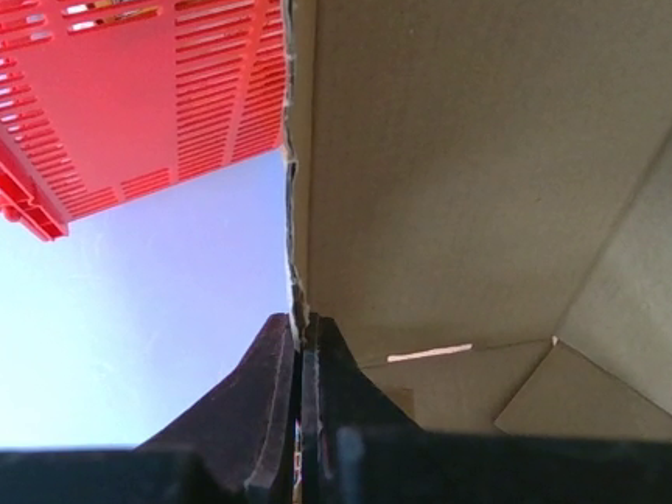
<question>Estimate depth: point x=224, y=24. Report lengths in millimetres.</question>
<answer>About 346 mm</answer>
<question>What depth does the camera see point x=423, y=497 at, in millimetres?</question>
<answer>About 33 mm</answer>
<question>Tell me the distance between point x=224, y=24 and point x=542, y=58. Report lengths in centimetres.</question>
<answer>About 23.3 cm</answer>
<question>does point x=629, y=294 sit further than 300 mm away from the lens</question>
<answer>No</answer>
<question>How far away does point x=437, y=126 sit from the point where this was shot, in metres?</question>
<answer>About 0.154 m</answer>
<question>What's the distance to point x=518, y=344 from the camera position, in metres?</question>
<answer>About 0.236 m</answer>
